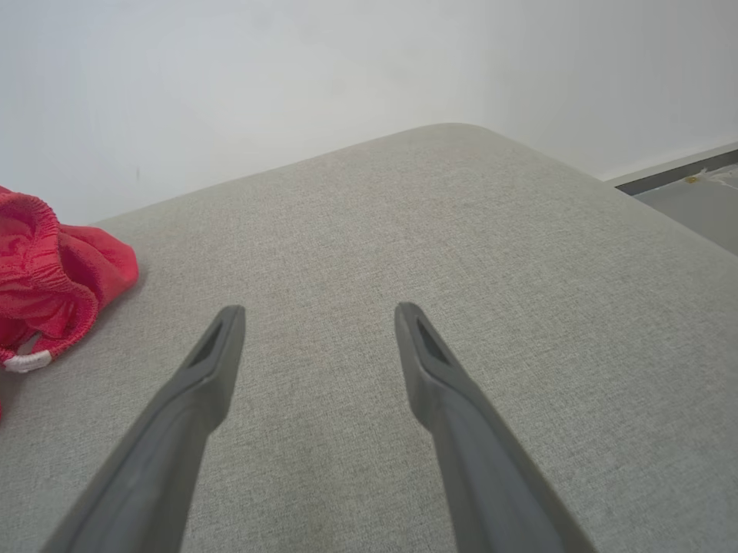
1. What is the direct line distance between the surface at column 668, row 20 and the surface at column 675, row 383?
About 77.3 cm.
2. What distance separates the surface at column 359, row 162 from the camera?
About 42.4 cm.
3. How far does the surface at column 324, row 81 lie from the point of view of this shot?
About 58.1 cm.
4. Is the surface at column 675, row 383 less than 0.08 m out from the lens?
nope
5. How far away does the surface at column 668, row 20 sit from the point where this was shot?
The surface at column 668, row 20 sits about 67.4 cm away.
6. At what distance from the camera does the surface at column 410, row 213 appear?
I'd estimate 31.6 cm.
